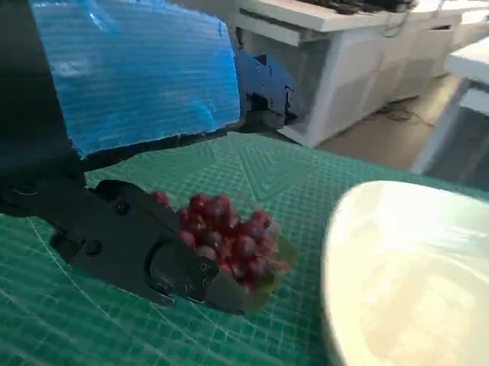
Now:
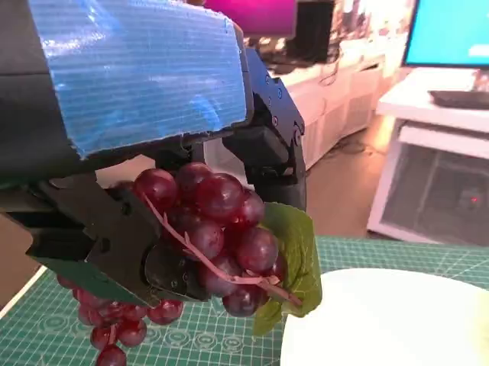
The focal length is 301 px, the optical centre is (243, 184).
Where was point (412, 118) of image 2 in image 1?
[483, 81]
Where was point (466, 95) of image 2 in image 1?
out of view
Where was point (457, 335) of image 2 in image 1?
out of view
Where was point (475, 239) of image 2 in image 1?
out of view
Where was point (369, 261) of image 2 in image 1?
hidden
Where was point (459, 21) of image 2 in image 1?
out of view
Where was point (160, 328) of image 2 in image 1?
hidden
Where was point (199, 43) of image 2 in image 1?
moved
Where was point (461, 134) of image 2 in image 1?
out of view
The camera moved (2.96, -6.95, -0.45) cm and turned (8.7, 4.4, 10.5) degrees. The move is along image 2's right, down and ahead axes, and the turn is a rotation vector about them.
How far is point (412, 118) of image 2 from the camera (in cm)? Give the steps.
In image 1: (483, 81)
Lens distortion: small
With the camera's turn undone = (483, 81) rotated by (-8.7, -4.4, -10.5) degrees = (421, 98)
Parallax in y = 98 - 118 = -20 px
Pixels from centre = 98 - 184 = -86 px
Depth = (focal length * move down - pixels from centre * move ahead) / parallax = (301 * (-6.95) - (-86) * (-0.45)) / (-20) = (-2091.95 - 38.7) / (-20) = -2130.65 / (-20) = 106.5 cm
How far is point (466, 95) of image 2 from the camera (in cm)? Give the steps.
In image 1: out of view, so can't triangulate
Depth by eye: about 103.4 cm
